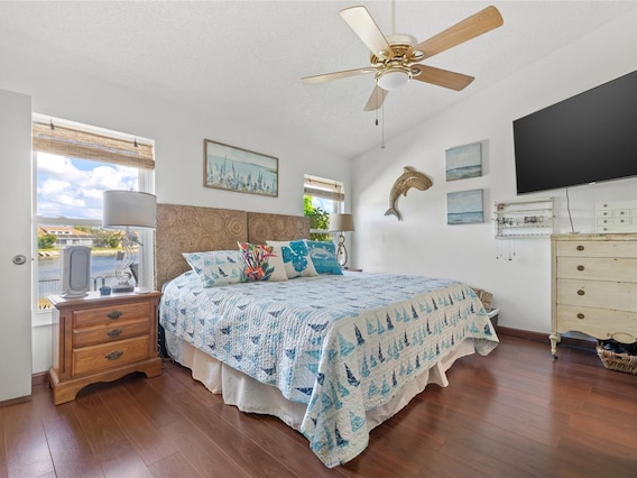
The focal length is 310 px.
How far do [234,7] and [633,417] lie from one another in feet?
11.8

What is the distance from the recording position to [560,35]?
303 cm

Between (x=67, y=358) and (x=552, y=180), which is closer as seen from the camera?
(x=67, y=358)

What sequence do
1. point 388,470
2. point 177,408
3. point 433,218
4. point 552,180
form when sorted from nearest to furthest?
1. point 388,470
2. point 177,408
3. point 552,180
4. point 433,218

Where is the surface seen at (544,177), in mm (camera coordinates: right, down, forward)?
(2198, -597, 3148)

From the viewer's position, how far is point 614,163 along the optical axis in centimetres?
269

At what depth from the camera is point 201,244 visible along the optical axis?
124 inches

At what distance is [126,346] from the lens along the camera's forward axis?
7.20ft

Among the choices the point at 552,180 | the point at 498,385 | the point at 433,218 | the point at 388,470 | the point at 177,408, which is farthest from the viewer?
the point at 433,218

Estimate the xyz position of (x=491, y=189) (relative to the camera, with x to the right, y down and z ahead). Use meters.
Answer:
(2.01, -0.58, 3.74)

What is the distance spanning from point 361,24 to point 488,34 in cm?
189

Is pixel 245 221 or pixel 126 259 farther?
pixel 245 221

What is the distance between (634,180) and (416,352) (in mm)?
2640

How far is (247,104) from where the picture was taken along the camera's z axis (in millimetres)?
3288

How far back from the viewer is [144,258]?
9.45ft

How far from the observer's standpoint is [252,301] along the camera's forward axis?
1.93 meters

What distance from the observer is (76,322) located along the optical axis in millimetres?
1992

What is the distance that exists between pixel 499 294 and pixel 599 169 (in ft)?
5.11

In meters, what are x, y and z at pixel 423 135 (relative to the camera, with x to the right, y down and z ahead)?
(1.41, -1.40, 4.29)

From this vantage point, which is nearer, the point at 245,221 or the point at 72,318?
the point at 72,318

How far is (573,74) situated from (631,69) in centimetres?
41

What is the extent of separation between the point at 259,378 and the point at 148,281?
5.80 feet

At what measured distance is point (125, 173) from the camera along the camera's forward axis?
2798 millimetres
